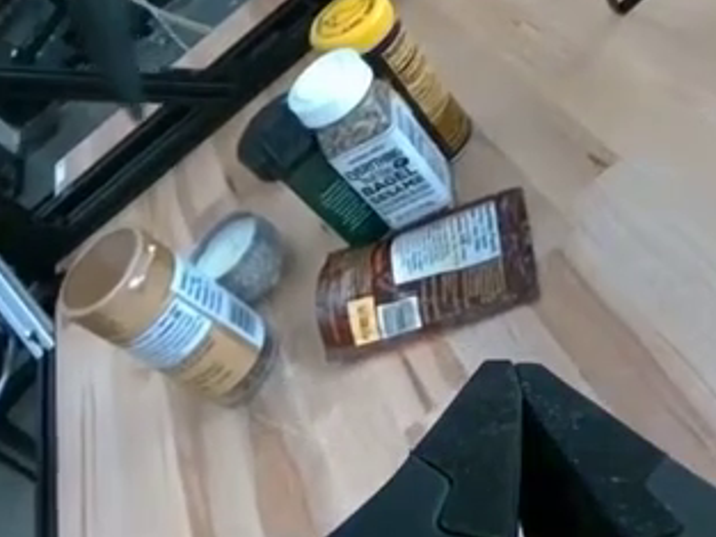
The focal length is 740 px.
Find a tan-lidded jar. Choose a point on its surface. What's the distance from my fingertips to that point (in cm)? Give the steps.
Where the fingertips would meet: at (519, 392), depth ≈ 10.9 cm
Tan-lidded jar: at (158, 309), depth ≈ 37.8 cm
Forward = object depth - fingertip depth = 37.8 - 10.9 = 26.9 cm
Right of the fingertips ≈ -15.8 cm
Down from the fingertips ≈ 0.4 cm
Distance = √(forward² + right² + down²) = √(26.9² + (-15.8)² + 0.4²) = 31.2 cm
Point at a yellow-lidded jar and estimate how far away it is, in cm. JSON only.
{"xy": [360, 37], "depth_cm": 39.0}
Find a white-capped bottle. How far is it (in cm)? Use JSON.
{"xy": [353, 124], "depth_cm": 37.7}
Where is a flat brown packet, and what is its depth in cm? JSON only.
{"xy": [431, 273], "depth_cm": 40.2}
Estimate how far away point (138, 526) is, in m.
0.423
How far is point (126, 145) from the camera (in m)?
0.682
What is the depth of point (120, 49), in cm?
26.1
